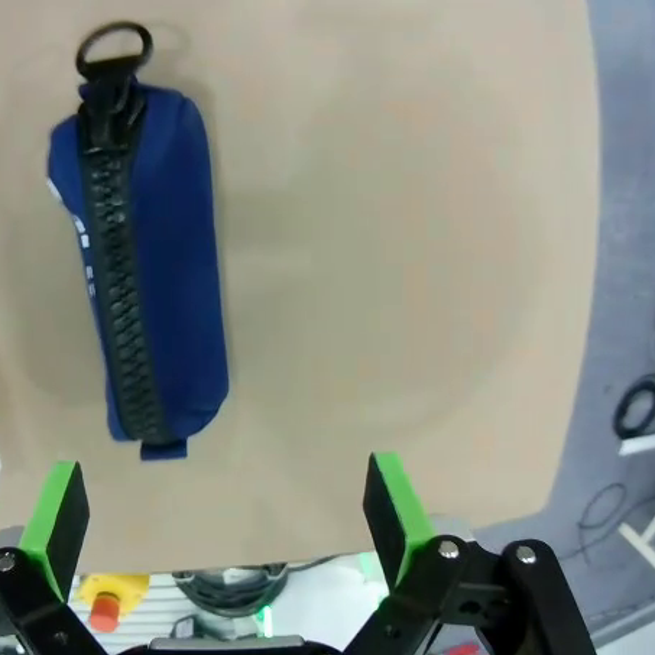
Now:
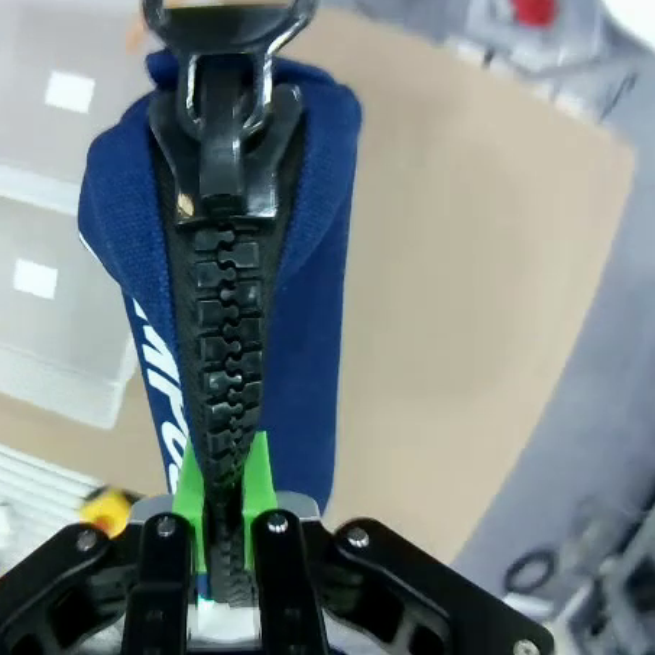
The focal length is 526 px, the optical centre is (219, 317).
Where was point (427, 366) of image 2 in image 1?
[392, 257]
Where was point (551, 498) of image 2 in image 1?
[628, 325]
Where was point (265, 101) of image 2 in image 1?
moved
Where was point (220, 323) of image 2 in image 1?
moved
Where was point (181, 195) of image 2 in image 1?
moved
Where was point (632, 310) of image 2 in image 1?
[628, 89]
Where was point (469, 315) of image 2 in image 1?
[421, 151]
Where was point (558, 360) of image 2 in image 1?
[589, 164]
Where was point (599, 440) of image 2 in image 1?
[652, 243]
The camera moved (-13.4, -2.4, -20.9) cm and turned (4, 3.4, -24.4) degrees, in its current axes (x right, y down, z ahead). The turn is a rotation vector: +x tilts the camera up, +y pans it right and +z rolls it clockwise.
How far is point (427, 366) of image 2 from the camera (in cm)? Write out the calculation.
In image 1: (392, 257)
Lens distortion: too large to triangulate
Depth ≈ 55.3 cm
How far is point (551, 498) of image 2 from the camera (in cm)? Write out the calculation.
In image 1: (628, 325)
Lens distortion: too large to triangulate
Depth ≈ 160.0 cm
